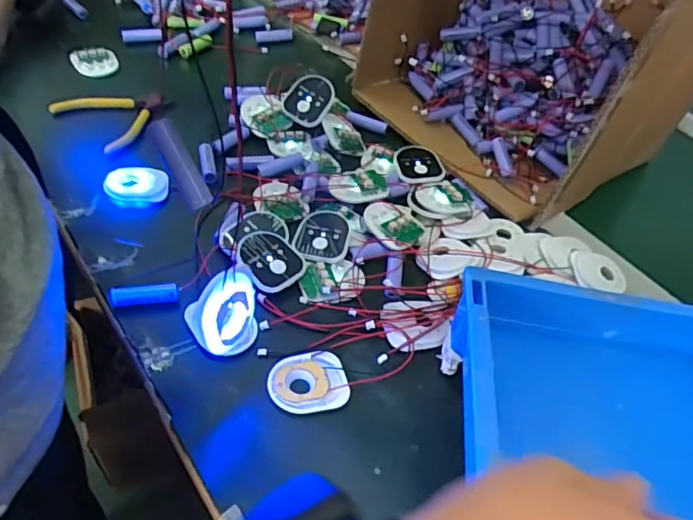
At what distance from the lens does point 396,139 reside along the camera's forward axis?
2.161ft

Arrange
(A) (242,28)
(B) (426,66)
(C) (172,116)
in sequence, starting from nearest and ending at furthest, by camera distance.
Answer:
(C) (172,116)
(B) (426,66)
(A) (242,28)

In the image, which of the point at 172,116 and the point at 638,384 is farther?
the point at 172,116

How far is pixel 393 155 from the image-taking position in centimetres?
61.8

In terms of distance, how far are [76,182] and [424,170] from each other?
1.139ft

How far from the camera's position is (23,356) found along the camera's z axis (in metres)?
0.248

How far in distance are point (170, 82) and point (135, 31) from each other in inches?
7.85

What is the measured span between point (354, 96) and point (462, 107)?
0.438ft

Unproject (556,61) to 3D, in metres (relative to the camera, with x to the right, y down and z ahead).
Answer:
(0.232, -0.218, 0.626)

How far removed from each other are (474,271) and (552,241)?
182 mm

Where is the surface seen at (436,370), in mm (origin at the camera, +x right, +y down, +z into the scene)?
(71, 87, 431)

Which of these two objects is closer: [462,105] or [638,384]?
[638,384]

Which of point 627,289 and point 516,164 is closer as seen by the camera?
point 627,289

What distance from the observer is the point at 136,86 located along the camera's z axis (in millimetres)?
686

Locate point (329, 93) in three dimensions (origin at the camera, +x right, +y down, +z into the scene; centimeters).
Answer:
(-1.9, -18.6, 63.2)

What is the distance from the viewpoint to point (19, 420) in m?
0.253

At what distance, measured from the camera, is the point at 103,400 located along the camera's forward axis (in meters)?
0.942

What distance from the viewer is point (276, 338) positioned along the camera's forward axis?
1.468ft

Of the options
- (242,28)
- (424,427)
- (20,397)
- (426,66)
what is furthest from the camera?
(242,28)

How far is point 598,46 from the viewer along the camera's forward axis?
0.633 metres

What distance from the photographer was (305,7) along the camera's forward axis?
2.840 feet

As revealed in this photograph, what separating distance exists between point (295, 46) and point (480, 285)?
1.783 feet

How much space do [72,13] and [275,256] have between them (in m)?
0.543
